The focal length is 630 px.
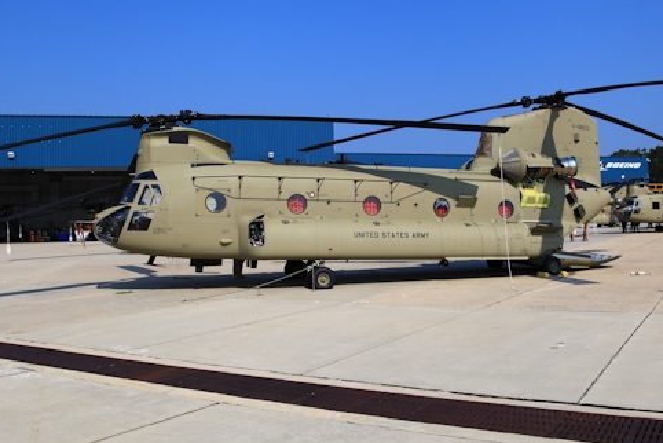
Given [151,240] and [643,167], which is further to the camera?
[643,167]

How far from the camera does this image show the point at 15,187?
48.1 m

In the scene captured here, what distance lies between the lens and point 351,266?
19708 mm

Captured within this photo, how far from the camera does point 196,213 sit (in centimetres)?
1317

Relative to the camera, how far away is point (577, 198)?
15.9m

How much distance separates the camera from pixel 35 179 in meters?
48.3

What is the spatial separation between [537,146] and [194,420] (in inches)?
516

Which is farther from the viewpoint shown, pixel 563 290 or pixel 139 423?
pixel 563 290

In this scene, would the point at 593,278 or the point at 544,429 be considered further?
the point at 593,278

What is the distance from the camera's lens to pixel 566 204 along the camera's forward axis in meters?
15.9

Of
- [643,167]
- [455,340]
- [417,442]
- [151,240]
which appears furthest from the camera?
[643,167]

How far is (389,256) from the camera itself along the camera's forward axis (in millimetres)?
13968

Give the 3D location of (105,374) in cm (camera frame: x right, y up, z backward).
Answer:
(-235, -160, -676)

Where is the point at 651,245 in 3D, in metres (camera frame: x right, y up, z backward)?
(12.64, -0.96, -23.91)

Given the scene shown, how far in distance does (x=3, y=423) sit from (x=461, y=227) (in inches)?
429

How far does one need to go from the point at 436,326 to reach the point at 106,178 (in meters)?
44.8

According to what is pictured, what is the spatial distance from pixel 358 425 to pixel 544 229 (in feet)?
38.0

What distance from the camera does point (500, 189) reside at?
605 inches

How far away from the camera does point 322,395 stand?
568cm

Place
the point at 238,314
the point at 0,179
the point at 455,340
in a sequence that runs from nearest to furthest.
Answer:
1. the point at 455,340
2. the point at 238,314
3. the point at 0,179

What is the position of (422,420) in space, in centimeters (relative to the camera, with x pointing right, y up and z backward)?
(72, -155, -488)

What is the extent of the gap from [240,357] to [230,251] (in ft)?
20.3

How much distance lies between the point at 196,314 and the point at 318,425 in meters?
5.98
